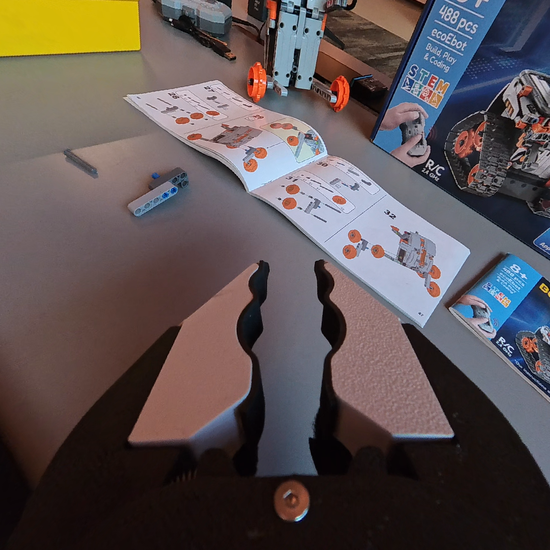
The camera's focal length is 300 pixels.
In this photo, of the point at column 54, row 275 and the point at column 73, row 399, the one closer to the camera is the point at column 73, row 399.
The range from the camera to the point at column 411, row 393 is 69 mm.
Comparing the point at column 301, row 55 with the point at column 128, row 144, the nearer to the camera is the point at column 128, row 144.
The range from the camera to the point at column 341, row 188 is 301 mm.
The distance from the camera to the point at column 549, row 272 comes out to 290 mm.
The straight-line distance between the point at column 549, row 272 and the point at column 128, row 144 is 428 mm.
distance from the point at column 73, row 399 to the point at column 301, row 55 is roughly 441 mm
